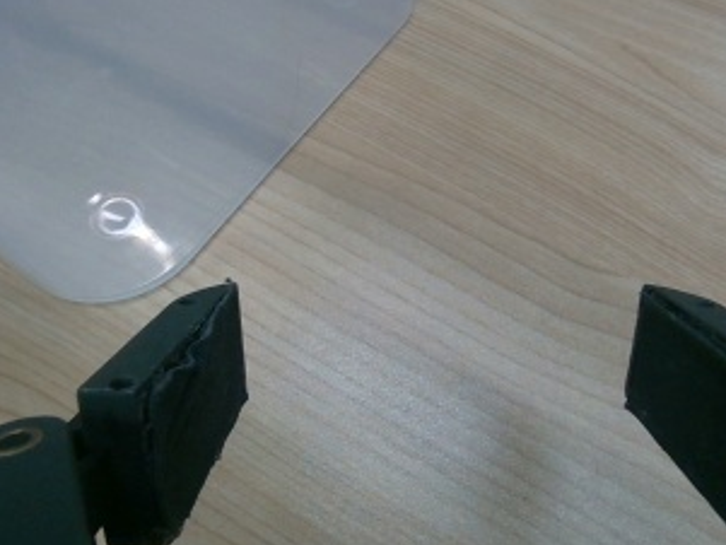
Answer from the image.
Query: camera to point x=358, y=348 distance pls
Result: About 5.7 inches.
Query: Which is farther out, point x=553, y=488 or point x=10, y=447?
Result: Point x=553, y=488.
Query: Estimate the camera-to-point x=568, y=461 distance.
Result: About 5.1 inches.
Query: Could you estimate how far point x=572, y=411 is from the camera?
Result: About 5.3 inches.
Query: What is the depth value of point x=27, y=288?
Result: About 5.9 inches.
